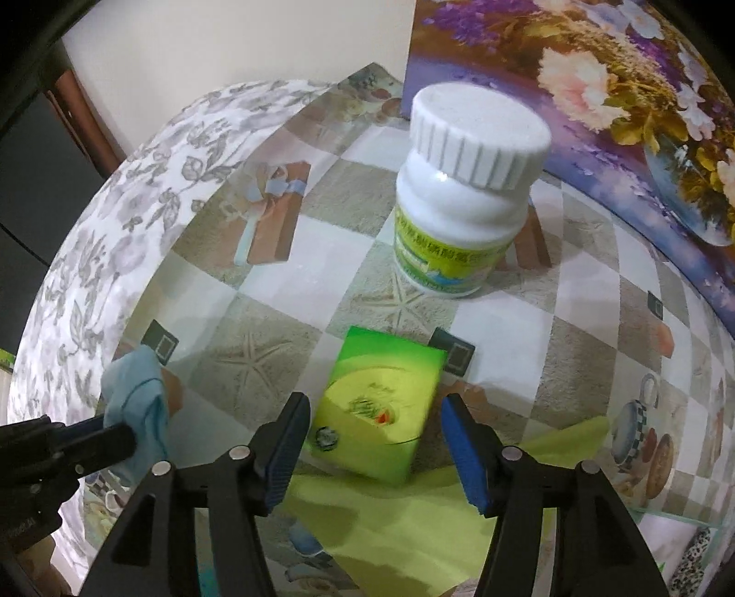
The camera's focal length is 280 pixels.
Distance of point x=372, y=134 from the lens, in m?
0.21
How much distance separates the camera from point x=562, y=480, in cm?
6
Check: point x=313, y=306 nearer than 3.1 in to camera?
no
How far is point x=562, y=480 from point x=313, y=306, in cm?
15
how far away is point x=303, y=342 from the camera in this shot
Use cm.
15
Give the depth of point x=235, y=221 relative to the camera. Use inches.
7
